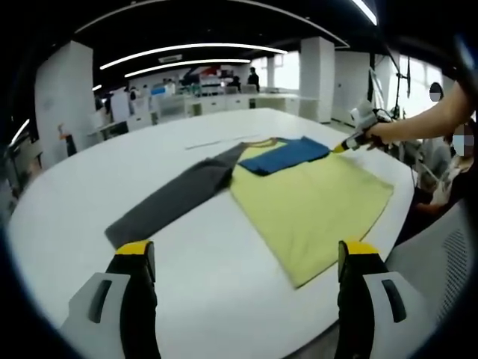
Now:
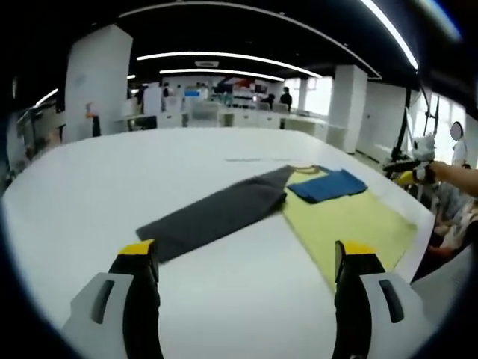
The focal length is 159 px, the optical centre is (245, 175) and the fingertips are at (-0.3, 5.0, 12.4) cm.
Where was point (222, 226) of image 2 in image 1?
[172, 212]
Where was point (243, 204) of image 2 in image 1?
[192, 187]
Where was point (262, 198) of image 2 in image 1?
[209, 178]
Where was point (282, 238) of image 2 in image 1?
[229, 215]
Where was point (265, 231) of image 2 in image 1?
[212, 210]
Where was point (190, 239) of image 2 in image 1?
[146, 228]
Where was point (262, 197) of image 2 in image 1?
[209, 177]
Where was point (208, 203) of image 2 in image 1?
[162, 192]
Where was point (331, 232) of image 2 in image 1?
[285, 203]
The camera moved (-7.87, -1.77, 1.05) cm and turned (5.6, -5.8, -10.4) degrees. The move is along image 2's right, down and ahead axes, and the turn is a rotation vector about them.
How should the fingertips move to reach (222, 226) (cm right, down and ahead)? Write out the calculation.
In image 1: (172, 212)
Lens distortion: too large to triangulate
Depth by eye ≈ 25.9 cm
Right of the camera ≈ -3.9 cm
Down from the camera ≈ 8.7 cm
Offset = (right, down, depth) - fingertips = (-3.9, 8.7, 25.9) - (-0.3, 5.0, 12.4) = (-3.6, 3.7, 13.5) cm
Would closing now pinch that exact spot? no
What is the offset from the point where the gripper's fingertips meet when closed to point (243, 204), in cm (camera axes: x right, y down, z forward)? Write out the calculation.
In image 1: (192, 187)
Lens distortion: small
Corrected for the turn = (192, 187) rotated by (-5.6, 5.8, 10.4) degrees = (206, 194)
Shift in x = 206 - 243 = -37 px
Pixels from centre = 206 - 245 = -39 px
Depth = (focal length · move right - pixels from centre · move ahead) / shift = (159 · (-7.87) - (-39) · 1.05) / (-37) = (-1251.33 - (-40.95)) / (-37) = -1210.38 / (-37) = 32.7 cm
Right of the camera = (x - centre x) · depth / focal length = (243 - 245) · 32.7 / 159 = -0.4 cm
Down from the camera = (y - centre y) · depth / focal length = (204 - 175) · 32.7 / 159 = 6.0 cm
Offset = (right, down, depth) - fingertips = (-0.4, 6.0, 32.7) - (-0.3, 5.0, 12.4) = (-0.1, 1.0, 20.3) cm
Would closing now pinch that exact spot? no
